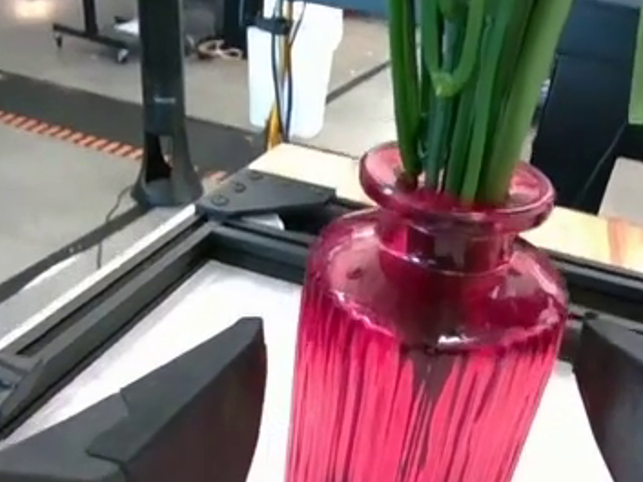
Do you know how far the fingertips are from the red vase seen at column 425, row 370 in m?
0.017 m
